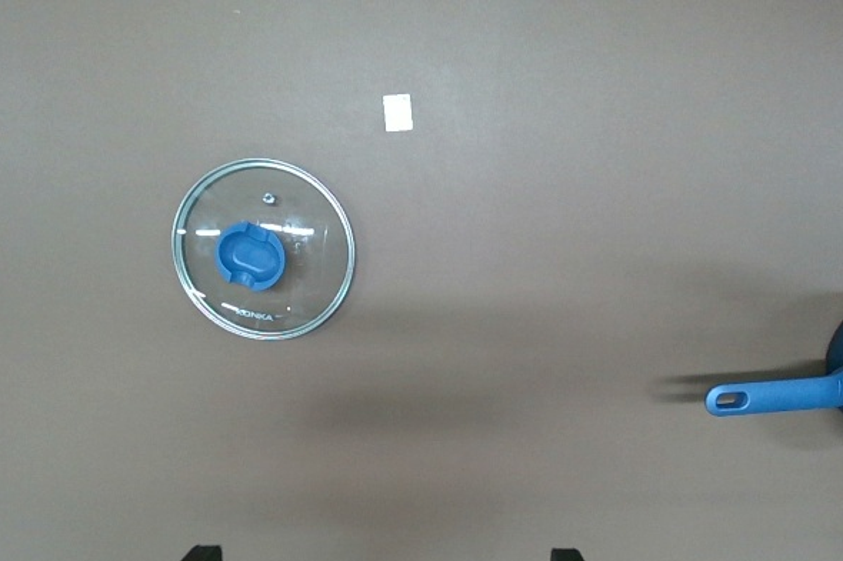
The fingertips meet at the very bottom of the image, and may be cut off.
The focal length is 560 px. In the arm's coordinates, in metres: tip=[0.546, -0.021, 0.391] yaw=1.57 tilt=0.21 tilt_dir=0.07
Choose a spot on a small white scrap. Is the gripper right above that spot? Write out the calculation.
Small white scrap: pixel (399, 117)
Spot straight below the gripper: (406, 294)
Gap right in the image ≈ -0.002 m
Gap up in the image ≈ 0.162 m
Image right, in the arm's axes = (cos(yaw), sin(yaw)) = (cos(1.57), sin(1.57)) = (0.001, 1.000)
Image up, in the arm's axes = (-sin(yaw), cos(yaw)) = (-1.000, 0.001)
Move = gap right * image right + gap up * image up = -0.002 * (0.001, 1.000) + 0.162 * (-1.000, 0.001) = (-0.162, -0.002) m
New position = tip + move = (0.546, -0.021) + (-0.162, -0.002) = (0.384, -0.023) m
Length of the move = sqrt((-0.162)^2 + (-0.002)^2) = 0.162 m
Lined up (within 0.02 m)? 0.162 >= 0.02, so no
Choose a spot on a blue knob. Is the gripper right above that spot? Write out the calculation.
Blue knob: pixel (250, 256)
Spot straight below the gripper: (406, 294)
Gap right in the image ≈ -0.135 m
Gap up in the image ≈ 0.047 m
Image right, in the arm's axes = (cos(yaw), sin(yaw)) = (cos(1.57), sin(1.57)) = (0.001, 1.000)
Image up, in the arm's axes = (-sin(yaw), cos(yaw)) = (-1.000, 0.001)
Move = gap right * image right + gap up * image up = -0.135 * (0.001, 1.000) + 0.047 * (-1.000, 0.001) = (-0.047, -0.135) m
New position = tip + move = (0.546, -0.021) + (-0.047, -0.135) = (0.499, -0.156) m
Length of the move = sqrt((-0.047)^2 + (-0.135)^2) = 0.143 m
Lined up (within 0.02 m)? 0.143 >= 0.02, so no
